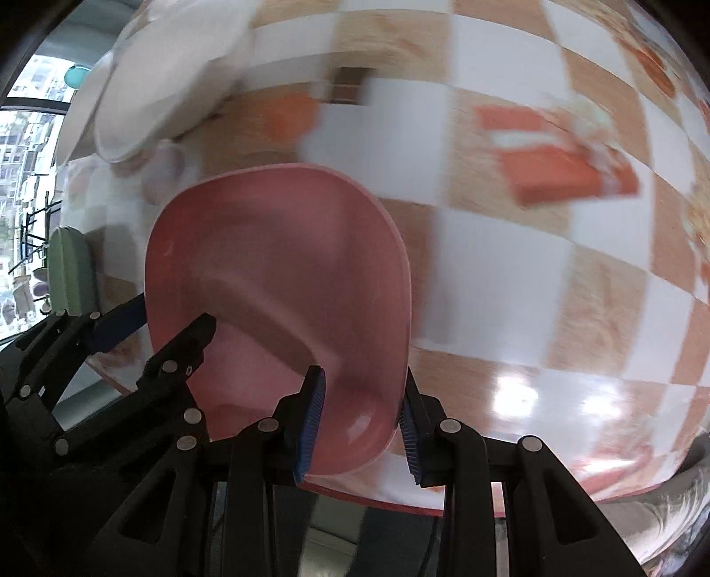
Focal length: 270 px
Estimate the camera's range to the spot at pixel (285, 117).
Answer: roughly 10.4 cm
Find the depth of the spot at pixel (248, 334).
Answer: roughly 12.6 cm
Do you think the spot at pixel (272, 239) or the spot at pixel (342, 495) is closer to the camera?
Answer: the spot at pixel (272, 239)
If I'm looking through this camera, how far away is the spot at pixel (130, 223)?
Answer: roughly 13.3 cm
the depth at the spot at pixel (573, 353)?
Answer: roughly 10.0 cm
